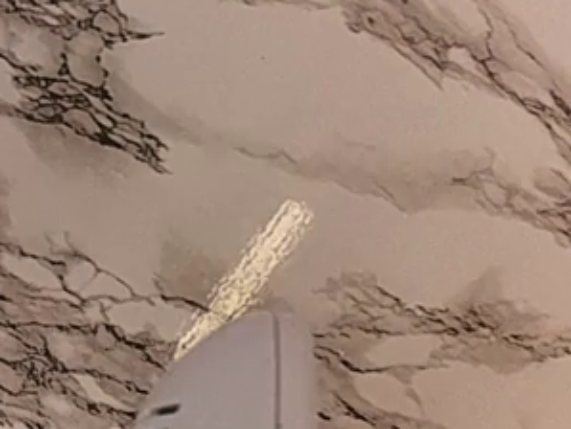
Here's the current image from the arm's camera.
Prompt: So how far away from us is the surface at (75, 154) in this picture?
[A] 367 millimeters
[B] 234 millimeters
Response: B

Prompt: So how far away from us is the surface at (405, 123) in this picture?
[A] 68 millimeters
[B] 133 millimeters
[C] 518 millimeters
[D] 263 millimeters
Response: D

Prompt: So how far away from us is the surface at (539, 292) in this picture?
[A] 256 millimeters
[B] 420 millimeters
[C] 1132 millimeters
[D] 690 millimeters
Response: A

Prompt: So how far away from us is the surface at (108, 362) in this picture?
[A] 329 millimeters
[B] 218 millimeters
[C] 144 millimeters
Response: B

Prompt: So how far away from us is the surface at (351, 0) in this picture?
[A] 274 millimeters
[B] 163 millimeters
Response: A

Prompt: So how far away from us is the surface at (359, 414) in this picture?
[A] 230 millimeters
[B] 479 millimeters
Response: A

